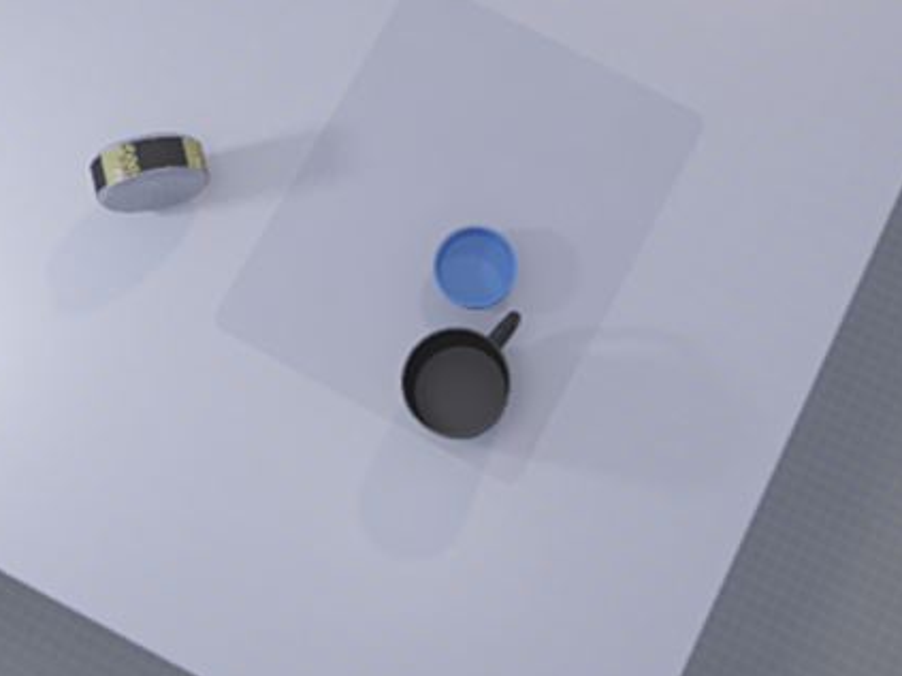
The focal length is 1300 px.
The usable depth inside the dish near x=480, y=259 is 1.8 centimeters.
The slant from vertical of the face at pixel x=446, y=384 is 90°.
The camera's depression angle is 81°.
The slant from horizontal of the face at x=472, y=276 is 0°.
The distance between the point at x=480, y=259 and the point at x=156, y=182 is 25.2 centimeters.
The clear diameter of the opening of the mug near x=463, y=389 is 7.5 centimeters.
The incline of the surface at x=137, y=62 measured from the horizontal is 0°.
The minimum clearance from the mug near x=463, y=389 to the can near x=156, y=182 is 21.2 centimeters.
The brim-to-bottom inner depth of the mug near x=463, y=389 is 6.7 centimeters.
